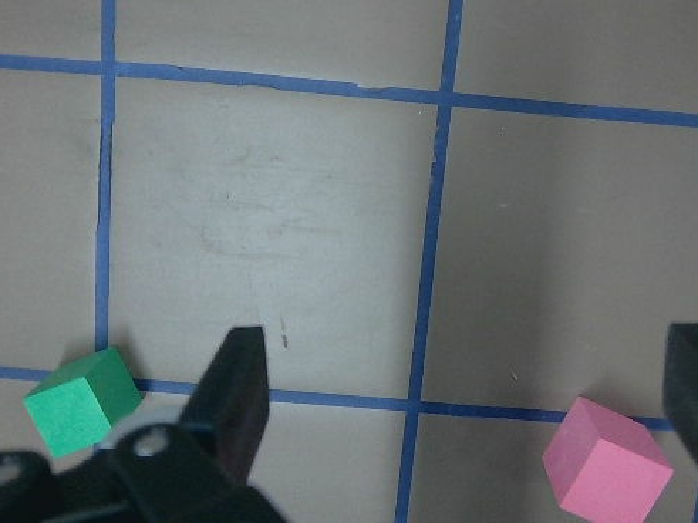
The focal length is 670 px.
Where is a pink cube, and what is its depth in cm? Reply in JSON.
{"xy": [609, 469], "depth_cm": 46.2}
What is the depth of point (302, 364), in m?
0.499
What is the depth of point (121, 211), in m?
0.475
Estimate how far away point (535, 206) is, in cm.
48.5
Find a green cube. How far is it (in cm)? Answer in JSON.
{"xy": [81, 401], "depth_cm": 44.9}
